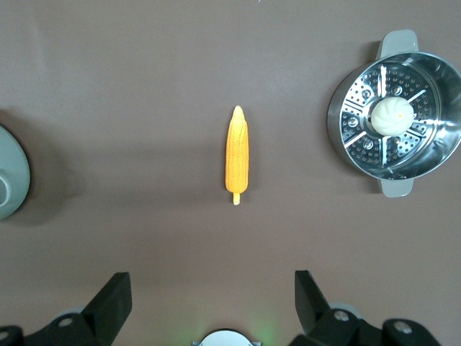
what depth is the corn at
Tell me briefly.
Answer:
The corn sits 22.3 inches from the camera.
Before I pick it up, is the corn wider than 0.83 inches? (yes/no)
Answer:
Yes.
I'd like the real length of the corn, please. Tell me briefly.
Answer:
The longest side of the corn is approximately 8.2 inches.
